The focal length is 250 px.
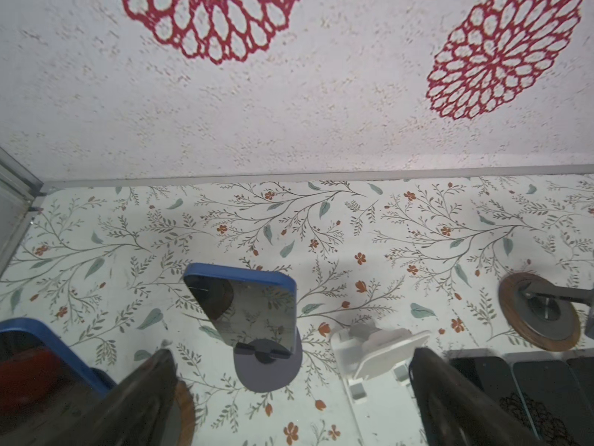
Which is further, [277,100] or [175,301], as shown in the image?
[277,100]

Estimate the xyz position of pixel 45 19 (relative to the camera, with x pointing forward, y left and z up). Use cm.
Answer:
(26.4, 26.9, 20.4)

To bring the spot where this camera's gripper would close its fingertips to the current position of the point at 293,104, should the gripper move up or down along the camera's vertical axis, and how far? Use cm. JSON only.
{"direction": "up", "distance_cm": 21.2}

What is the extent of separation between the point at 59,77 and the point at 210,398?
40.9 centimetres

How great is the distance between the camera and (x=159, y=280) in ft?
1.130

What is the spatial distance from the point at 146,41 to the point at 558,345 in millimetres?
597

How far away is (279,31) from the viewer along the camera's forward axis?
289 millimetres

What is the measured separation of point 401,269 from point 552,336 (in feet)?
0.607

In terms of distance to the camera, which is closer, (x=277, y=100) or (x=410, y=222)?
(x=277, y=100)

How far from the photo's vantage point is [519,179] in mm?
443

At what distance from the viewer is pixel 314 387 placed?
0.936 feet

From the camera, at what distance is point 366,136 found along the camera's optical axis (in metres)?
0.420

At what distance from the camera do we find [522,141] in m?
0.449

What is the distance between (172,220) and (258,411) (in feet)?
0.907

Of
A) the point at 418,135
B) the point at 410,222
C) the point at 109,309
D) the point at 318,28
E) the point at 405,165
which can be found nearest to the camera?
the point at 318,28

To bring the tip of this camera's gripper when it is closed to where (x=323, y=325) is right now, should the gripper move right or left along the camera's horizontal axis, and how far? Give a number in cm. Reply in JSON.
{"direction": "right", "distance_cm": 3.4}

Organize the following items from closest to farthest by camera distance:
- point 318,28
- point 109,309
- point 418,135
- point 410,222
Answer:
point 318,28, point 109,309, point 410,222, point 418,135

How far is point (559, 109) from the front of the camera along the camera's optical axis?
1.307ft

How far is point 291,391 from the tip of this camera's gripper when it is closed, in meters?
0.228

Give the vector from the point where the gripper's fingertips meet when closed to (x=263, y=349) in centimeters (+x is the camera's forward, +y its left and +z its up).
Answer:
(15.3, 3.2, -6.6)

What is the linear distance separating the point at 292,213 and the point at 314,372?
21.0 cm

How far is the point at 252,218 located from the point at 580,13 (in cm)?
47.5

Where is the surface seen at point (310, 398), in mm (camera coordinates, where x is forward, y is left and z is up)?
(280, -15, -184)

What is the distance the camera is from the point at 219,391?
28.2cm

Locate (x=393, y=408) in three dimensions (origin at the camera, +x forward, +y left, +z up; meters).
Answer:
(0.271, -0.104, -0.188)

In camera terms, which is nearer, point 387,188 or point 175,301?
point 175,301

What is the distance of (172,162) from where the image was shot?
0.434 metres
